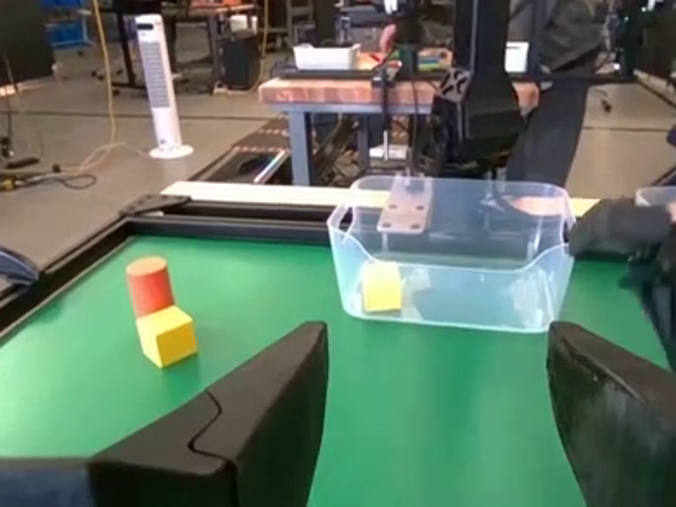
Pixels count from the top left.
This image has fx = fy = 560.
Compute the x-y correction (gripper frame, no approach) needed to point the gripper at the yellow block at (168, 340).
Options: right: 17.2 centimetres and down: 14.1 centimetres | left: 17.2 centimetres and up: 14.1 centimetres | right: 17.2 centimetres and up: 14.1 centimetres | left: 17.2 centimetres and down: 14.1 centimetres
left: 17.2 centimetres and down: 14.1 centimetres
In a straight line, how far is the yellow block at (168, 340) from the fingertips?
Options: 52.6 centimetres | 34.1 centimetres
34.1 centimetres
